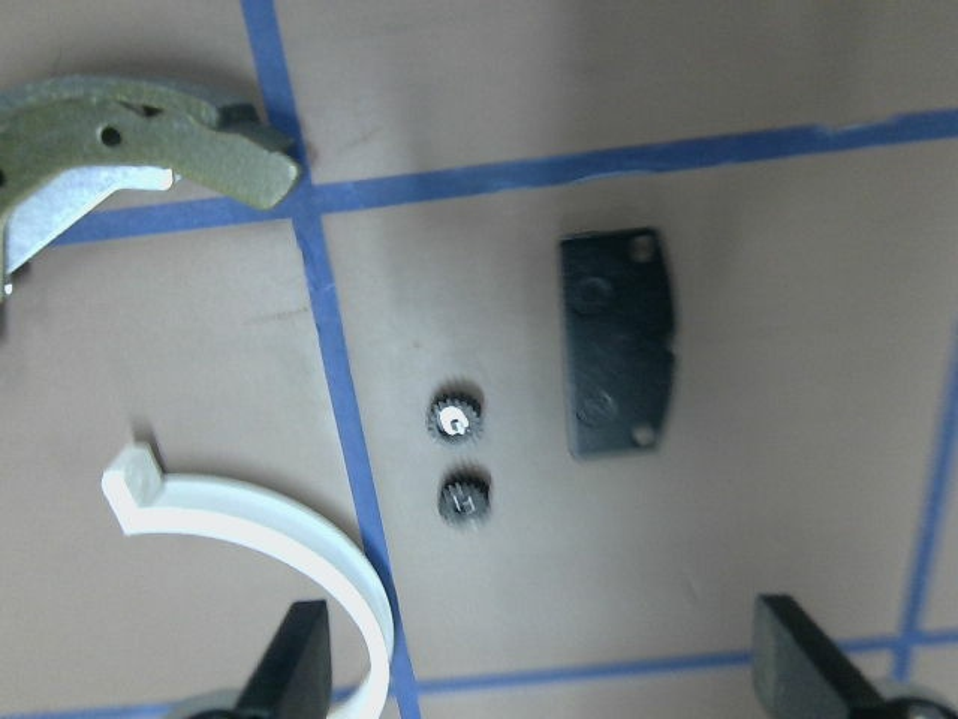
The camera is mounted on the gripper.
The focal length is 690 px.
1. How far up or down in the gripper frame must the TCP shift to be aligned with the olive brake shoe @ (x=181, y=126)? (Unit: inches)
Move 4.7 inches up.
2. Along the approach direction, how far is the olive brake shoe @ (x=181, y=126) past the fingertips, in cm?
Looks like 5.5 centimeters.
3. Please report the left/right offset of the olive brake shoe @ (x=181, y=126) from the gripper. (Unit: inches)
4.0 inches left, more or less.
